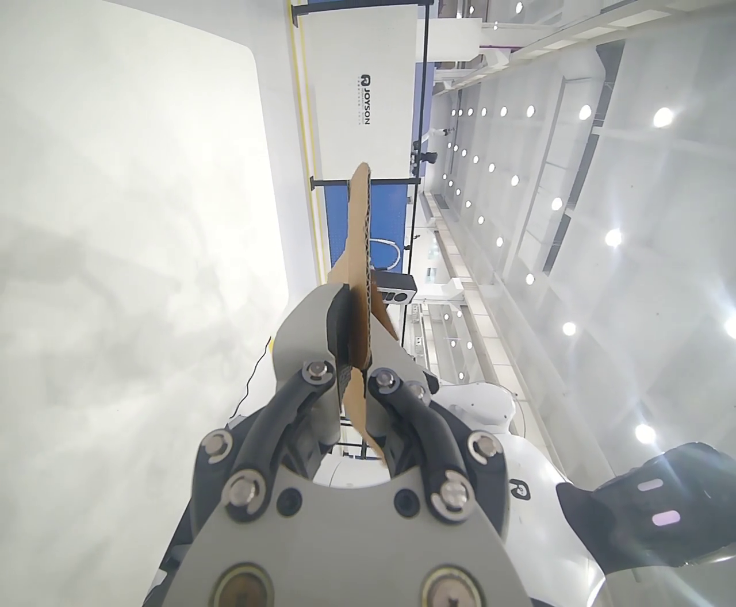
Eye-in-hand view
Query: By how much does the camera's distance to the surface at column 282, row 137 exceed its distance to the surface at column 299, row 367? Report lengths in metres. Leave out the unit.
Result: 2.09
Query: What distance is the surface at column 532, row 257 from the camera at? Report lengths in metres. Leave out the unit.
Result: 5.31
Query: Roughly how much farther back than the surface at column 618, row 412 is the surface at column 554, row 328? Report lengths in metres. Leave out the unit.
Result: 1.28
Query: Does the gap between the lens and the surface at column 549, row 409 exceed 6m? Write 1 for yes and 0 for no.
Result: 0
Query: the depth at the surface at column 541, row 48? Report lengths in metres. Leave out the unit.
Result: 3.98
